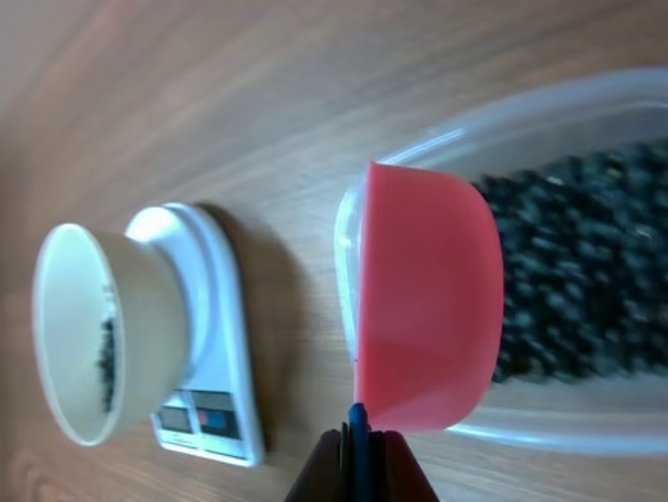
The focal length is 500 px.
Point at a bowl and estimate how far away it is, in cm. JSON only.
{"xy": [122, 296], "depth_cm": 32.4}
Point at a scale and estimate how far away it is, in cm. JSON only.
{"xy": [205, 420], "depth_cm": 41.5}
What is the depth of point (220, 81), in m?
0.40
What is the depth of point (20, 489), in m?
0.88
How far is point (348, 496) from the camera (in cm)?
7.4
